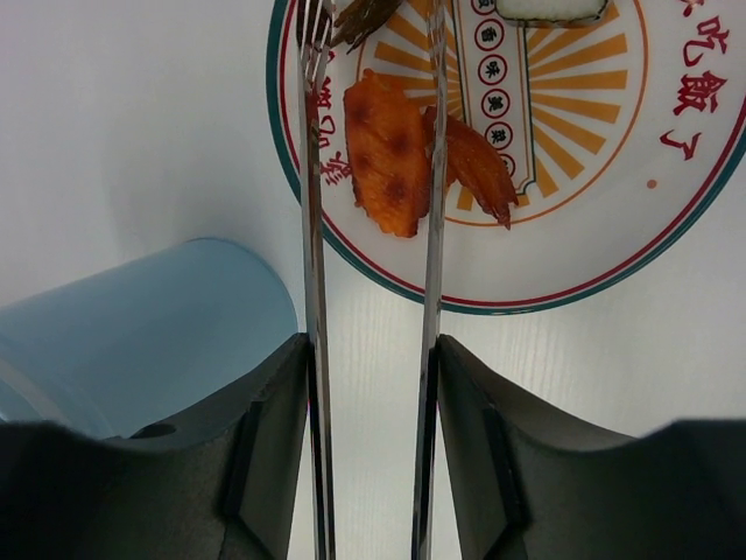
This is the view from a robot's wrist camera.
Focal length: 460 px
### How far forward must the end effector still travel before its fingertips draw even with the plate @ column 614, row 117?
9.5 cm

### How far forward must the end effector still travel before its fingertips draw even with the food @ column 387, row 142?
10.2 cm

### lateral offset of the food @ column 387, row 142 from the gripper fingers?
0.7 cm right

